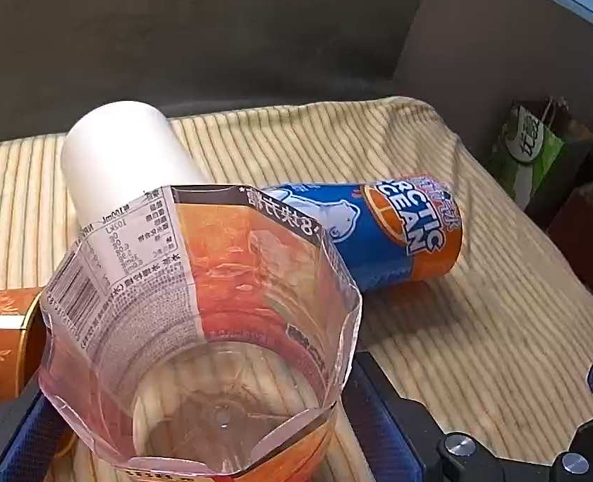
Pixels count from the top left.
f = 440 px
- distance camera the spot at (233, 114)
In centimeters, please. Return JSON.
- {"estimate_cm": 33.9}
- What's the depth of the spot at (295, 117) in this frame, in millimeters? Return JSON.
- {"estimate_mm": 355}
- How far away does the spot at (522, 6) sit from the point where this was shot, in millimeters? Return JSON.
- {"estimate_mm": 481}
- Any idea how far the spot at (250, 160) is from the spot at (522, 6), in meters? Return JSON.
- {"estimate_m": 0.476}
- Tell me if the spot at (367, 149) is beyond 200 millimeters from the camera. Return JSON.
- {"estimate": true}
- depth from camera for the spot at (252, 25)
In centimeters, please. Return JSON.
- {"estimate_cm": 36.3}
